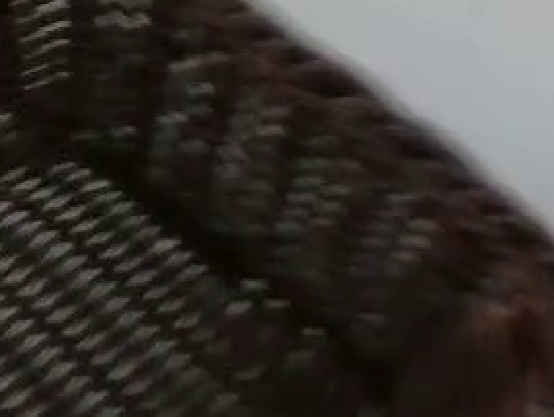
The picture puts the spot at <37, 206> at a depth of 0.467 meters.
The Euclidean distance from the spot at <76, 362> to the basket located at <40, 378> measures 0.014 meters.
The estimated depth of the basket located at <40, 378> from the camera is 0.435 meters.
The z-distance from the camera to the spot at <87, 165> is 0.470 meters.
Measured point to point, the spot at <31, 245> and the spot at <87, 165> are 0.037 meters apart.
